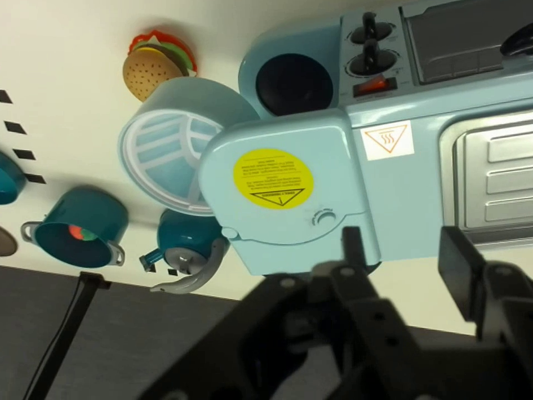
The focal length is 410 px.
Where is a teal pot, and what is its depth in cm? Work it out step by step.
Location: (79, 234)
Opposite edges: (28, 221), (124, 230)
Apparent span = √((124 − 28)² + (230 − 221)²) = 96 px
Real span ≈ 15.9 cm
Depth = focal length × real span ÷ apparent span = 410 × 15.9 ÷ 96 = 67.9 cm
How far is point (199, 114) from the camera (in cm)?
30.4
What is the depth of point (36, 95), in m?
0.528
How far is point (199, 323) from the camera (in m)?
1.418
